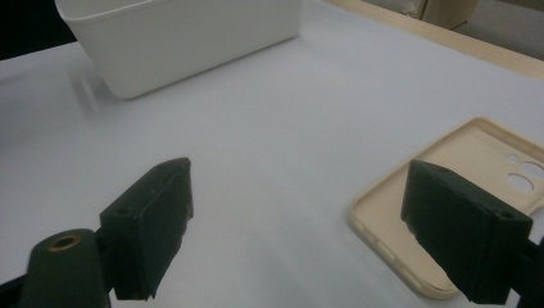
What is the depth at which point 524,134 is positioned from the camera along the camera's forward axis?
24.9 centimetres

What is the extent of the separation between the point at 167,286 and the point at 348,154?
0.173 metres

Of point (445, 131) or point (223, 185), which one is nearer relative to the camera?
point (223, 185)

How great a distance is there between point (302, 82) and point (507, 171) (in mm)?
207

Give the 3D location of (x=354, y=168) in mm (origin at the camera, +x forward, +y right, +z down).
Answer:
(234, 70, 13)

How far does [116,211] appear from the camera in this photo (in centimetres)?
6.5

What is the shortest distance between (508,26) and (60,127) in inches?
99.72

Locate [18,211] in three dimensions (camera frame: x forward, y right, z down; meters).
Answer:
(0.223, -0.203, 0.046)

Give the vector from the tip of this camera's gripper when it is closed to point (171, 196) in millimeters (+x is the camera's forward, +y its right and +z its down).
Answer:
(-32, -38, 6)

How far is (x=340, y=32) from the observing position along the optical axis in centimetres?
40.3

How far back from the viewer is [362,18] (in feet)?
1.418

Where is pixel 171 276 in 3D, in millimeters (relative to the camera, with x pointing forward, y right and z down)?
(182, -66, 81)

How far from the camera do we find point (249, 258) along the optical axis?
0.616 feet

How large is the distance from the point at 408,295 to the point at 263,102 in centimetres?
21.6

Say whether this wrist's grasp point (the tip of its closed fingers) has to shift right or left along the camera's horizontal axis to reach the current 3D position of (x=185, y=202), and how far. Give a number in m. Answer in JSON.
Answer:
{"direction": "left", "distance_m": 0.037}

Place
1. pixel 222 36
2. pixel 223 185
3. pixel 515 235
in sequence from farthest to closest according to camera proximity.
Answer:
pixel 222 36
pixel 223 185
pixel 515 235

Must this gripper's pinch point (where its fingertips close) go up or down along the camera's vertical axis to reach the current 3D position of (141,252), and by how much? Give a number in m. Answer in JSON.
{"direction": "down", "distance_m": 0.017}

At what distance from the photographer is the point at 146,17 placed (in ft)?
0.890

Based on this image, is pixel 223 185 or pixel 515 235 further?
pixel 223 185

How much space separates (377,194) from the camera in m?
0.215

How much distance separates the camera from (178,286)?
0.583ft

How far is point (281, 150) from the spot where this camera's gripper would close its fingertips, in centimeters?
14.0

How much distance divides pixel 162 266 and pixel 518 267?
0.088 m

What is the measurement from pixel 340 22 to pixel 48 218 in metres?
0.432

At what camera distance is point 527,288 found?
0.204 feet

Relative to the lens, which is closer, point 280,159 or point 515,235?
point 515,235

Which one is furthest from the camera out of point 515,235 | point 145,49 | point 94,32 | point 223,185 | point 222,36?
point 222,36
